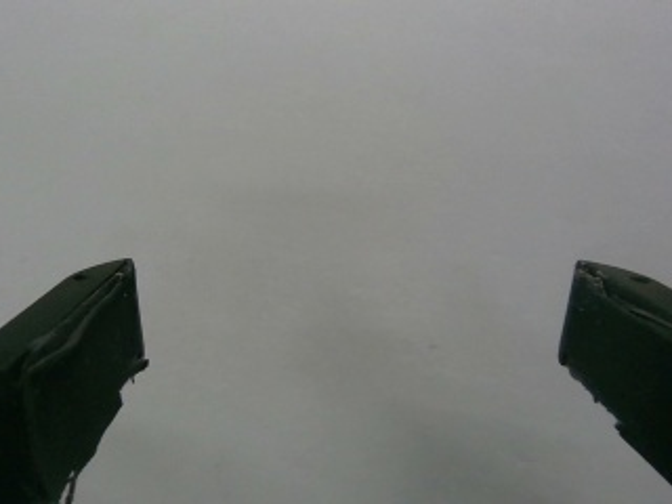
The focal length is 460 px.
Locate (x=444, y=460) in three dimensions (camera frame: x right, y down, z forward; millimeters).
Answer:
(31, 60, 133)

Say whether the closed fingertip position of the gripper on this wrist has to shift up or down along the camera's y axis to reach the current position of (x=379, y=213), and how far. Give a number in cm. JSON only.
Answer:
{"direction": "up", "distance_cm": 2.2}

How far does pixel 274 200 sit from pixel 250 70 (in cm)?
9.1

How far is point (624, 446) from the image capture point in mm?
135

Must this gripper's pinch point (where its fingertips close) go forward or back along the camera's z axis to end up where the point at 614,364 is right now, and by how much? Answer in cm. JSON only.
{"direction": "back", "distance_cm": 3.2}

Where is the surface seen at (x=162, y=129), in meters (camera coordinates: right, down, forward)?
(-0.083, -0.059, 0.214)

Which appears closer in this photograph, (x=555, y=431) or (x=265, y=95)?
(x=555, y=431)

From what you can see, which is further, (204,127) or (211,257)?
(204,127)

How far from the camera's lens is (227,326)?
157 mm

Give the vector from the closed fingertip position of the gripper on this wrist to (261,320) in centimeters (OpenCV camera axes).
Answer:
(-2.9, 1.7, 4.6)

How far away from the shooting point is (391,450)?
0.443 feet

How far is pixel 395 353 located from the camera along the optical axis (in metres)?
0.151

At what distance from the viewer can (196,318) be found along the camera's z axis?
0.159 metres

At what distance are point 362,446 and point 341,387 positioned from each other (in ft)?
0.061

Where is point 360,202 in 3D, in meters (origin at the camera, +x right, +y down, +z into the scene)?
(0.009, -0.020, 0.185)

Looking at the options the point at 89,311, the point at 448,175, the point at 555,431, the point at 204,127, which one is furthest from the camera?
the point at 204,127

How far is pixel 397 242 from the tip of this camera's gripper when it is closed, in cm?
6.6

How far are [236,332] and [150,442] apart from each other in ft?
0.140

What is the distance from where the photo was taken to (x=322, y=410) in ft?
0.464

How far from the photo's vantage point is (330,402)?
5.62 inches

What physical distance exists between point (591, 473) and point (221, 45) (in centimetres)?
25.3

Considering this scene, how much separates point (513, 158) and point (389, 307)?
0.089 metres

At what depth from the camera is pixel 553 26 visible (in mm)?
246

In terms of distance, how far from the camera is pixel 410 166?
0.639 feet

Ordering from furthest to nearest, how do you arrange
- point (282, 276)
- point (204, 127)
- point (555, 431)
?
point (204, 127) → point (282, 276) → point (555, 431)

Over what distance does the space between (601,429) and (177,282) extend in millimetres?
146

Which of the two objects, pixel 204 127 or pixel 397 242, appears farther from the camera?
pixel 204 127
